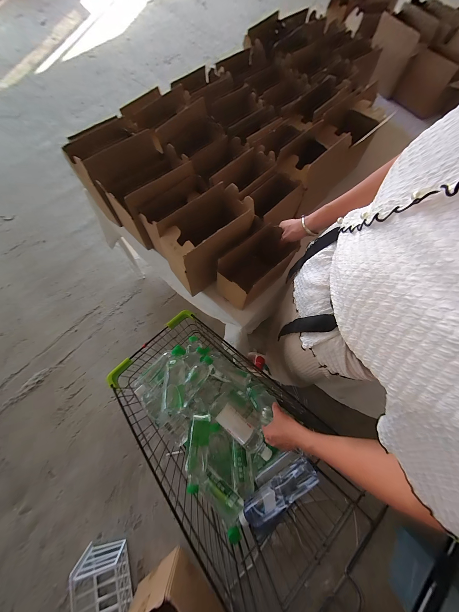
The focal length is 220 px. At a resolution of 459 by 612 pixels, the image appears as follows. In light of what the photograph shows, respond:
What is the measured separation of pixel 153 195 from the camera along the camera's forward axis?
63.1cm

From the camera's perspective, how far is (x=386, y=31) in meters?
0.96

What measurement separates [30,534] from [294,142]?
2055mm

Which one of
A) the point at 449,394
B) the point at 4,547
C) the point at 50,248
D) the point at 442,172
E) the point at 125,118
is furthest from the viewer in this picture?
the point at 50,248

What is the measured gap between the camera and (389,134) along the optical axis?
1060 millimetres

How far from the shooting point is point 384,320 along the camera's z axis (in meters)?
0.21

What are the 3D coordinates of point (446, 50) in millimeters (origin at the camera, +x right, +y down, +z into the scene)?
(917, -1081, 948)

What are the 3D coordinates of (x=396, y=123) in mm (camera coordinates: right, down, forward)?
(776, -845, 1041)

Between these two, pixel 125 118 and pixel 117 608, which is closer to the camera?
pixel 125 118

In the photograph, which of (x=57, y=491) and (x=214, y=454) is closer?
(x=214, y=454)

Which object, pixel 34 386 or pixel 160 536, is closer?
pixel 160 536

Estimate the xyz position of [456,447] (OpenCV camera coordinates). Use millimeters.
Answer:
(175, 109, 173)

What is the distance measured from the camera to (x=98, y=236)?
1.70 meters

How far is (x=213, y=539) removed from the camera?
58.8 cm

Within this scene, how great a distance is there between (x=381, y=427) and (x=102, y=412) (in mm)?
1461

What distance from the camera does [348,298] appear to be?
0.25 m

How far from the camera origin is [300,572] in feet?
1.51

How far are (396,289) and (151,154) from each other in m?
0.83

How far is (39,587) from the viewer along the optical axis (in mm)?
1033

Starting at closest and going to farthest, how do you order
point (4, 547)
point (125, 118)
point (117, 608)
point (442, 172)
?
point (442, 172)
point (125, 118)
point (117, 608)
point (4, 547)

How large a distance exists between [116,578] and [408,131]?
243.9 cm

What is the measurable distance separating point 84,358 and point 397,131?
2055mm

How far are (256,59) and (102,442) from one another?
200.5cm
